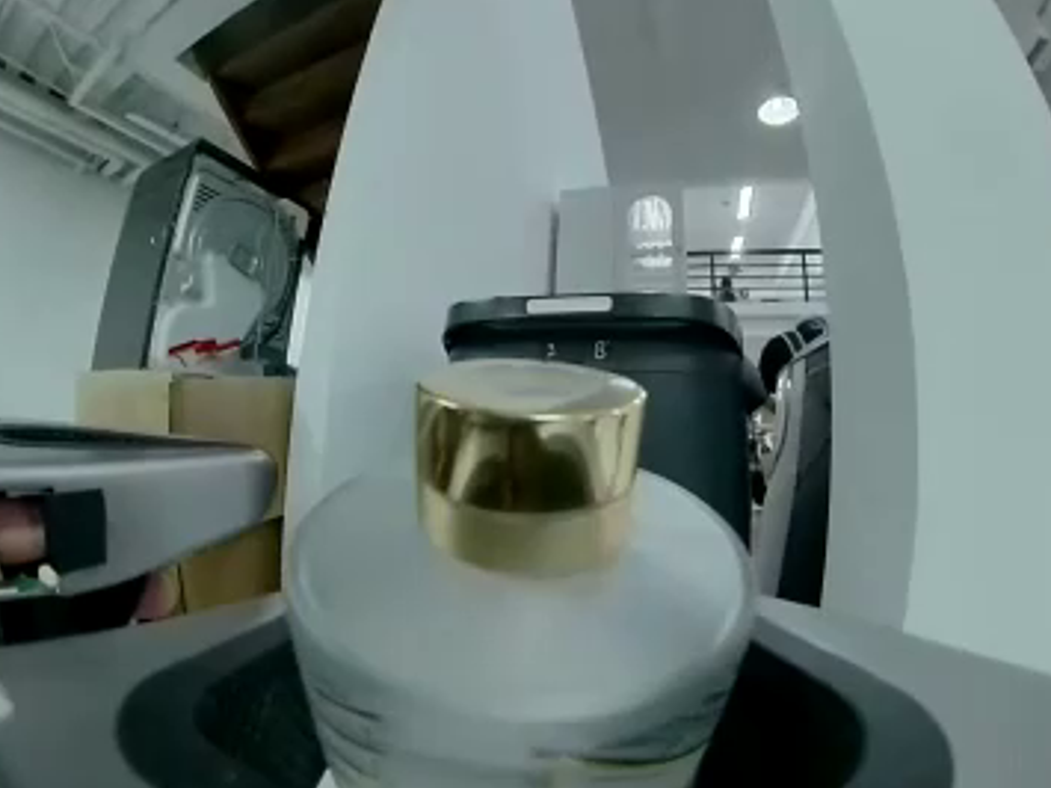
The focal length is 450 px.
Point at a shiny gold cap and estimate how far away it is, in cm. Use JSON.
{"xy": [528, 445], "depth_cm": 6.6}
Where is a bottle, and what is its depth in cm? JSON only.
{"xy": [519, 629], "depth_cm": 6.4}
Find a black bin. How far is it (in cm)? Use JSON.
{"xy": [679, 345], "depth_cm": 66.0}
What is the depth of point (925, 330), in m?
0.275
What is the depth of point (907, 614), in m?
0.250
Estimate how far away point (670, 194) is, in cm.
171.3
